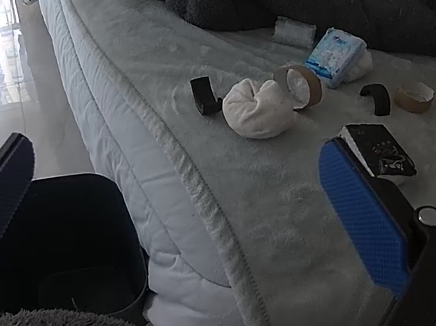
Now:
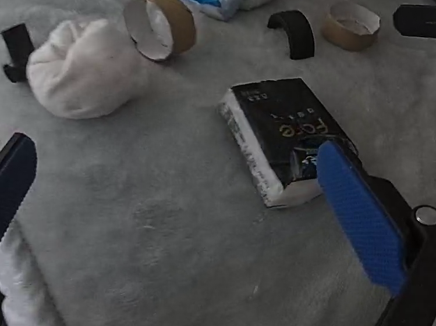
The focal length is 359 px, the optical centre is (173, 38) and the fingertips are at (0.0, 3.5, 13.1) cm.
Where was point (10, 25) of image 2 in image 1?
[194, 76]
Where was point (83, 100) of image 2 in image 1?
[265, 126]
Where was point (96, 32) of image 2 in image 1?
[270, 87]
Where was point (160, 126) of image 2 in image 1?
[302, 147]
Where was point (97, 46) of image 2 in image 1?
[272, 95]
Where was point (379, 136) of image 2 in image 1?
[427, 164]
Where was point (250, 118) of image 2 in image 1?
[356, 142]
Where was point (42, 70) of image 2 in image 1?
[238, 107]
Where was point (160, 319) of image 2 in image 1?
[305, 251]
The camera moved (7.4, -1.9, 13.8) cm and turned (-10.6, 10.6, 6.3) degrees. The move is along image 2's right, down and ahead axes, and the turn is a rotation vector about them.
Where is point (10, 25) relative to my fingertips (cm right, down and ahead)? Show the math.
In image 1: (194, 76)
Lens distortion: too large to triangulate
Depth ≈ 27.4 cm
Right of the camera ≈ -13.5 cm
Down from the camera ≈ -1.1 cm
From the fingertips = (right, down, depth) - fingertips = (-13.5, -1.1, 27.4) - (0.0, 3.5, 13.1) = (-13.5, -4.6, 14.3) cm
Between the fingers? no
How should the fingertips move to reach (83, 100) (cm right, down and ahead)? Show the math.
In image 1: (265, 126)
Lens distortion: too large to triangulate
Depth ≈ 18.0 cm
Right of the camera ≈ -4.7 cm
Down from the camera ≈ 3.2 cm
From the fingertips = (right, down, depth) - fingertips = (-4.7, 3.2, 18.0) - (0.0, 3.5, 13.1) = (-4.7, -0.3, 4.9) cm
Between the fingers? no
